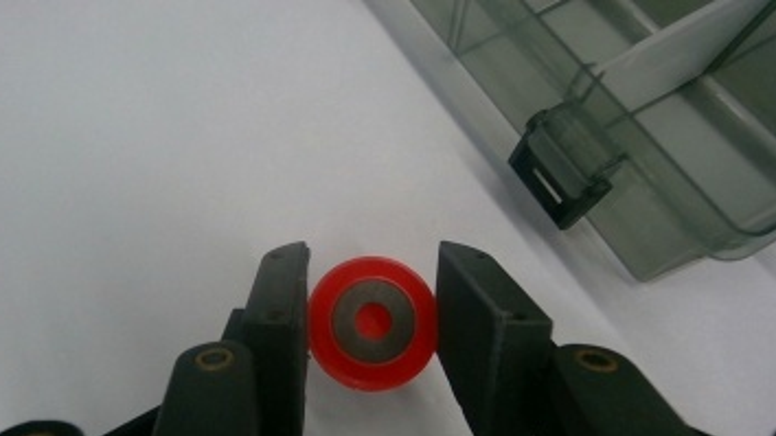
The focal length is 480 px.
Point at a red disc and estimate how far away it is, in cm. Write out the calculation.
Position in the image: (364, 375)
Endpoints: (372, 257), (372, 391)
Span in the image = 391 − 257 = 134 px
Real span ≈ 2.4 cm
Depth = focal length × real span ÷ span in the image = 480 × 2.4 ÷ 134 = 8.6 cm
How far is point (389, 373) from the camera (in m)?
0.086
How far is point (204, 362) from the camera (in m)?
0.069
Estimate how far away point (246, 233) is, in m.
0.151
